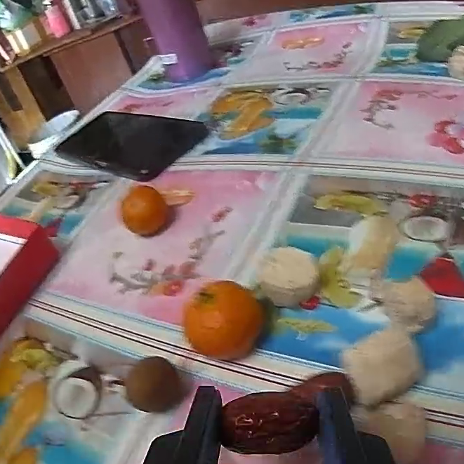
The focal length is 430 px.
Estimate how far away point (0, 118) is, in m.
1.969
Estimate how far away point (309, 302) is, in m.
0.202
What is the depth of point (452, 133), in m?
0.266
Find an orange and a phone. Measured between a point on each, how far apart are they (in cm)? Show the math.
Orange: pixel (222, 317), depth ≈ 17.6 cm
Phone: pixel (136, 147), depth ≈ 34.4 cm
Difference across the image ≈ 16.1 cm
Depth difference = 34.4 − 17.6 = 16.8 cm
Total distance = √(difference across the image² + depth difference²) = √(16.1² + 16.8²) = 23.3 cm
